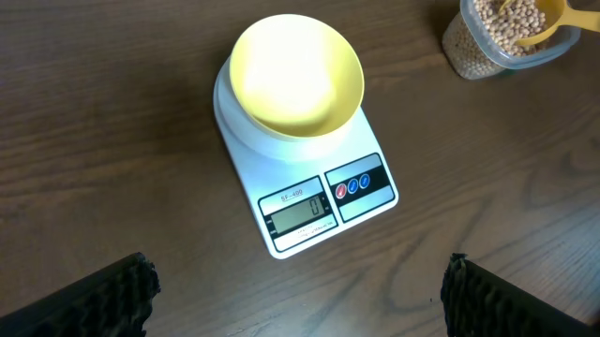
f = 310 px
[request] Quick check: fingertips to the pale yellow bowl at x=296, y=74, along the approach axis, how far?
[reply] 243 mm
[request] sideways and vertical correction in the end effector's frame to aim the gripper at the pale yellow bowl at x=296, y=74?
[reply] Left by 5 mm, up by 23 mm
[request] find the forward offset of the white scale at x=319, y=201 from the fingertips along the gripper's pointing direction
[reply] 188 mm
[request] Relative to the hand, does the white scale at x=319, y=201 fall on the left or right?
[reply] Right
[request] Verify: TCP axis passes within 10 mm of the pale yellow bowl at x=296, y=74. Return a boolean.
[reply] False
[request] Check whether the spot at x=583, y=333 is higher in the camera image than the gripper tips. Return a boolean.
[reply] False
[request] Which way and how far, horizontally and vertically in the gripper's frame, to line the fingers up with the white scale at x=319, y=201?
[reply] Right by 17 mm, down by 91 mm
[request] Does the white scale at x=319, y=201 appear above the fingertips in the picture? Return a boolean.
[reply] True
